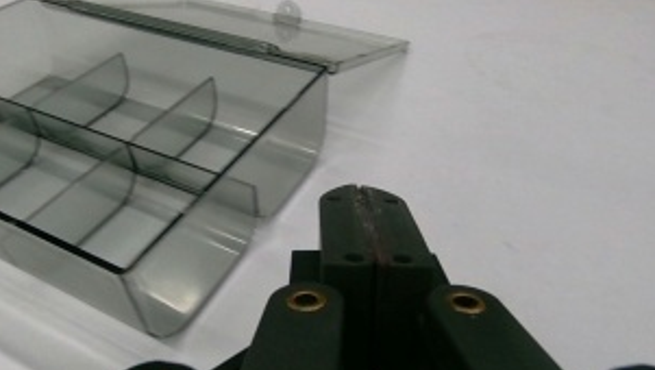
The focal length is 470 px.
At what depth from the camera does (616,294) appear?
169 millimetres

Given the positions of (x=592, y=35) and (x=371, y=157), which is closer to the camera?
(x=371, y=157)

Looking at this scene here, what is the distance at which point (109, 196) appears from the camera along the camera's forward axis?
0.194 metres

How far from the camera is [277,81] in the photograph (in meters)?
0.217

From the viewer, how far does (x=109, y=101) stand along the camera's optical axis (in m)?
0.253

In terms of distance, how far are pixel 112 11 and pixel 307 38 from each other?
128 mm

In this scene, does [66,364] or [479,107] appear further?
[479,107]

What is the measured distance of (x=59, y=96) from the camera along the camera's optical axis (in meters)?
0.227

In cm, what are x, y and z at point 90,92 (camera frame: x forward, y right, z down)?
(24.1, -12.1, -4.7)

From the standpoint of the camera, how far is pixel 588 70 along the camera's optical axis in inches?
11.61

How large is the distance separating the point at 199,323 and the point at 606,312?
0.141 metres

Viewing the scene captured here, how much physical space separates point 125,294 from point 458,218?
13.1cm

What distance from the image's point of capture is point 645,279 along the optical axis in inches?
6.87

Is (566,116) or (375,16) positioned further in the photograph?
(375,16)

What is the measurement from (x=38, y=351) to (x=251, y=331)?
69 mm

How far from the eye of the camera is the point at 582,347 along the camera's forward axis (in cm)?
15.3

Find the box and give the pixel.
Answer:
(79, 166)

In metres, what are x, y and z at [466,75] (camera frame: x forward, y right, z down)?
(0.288, 0.083, -0.066)
